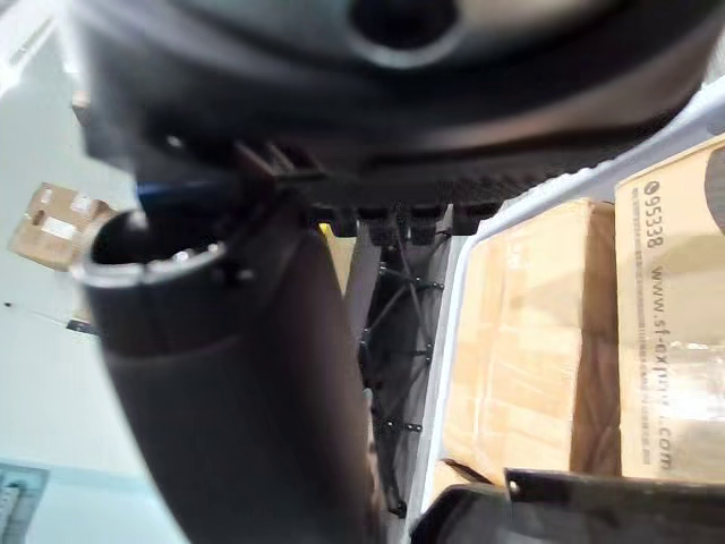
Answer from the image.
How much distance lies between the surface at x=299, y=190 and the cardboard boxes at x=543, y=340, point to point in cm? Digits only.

22.7

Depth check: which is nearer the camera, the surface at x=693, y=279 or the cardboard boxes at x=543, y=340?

surface at x=693, y=279

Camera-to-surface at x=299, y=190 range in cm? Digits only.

7.0

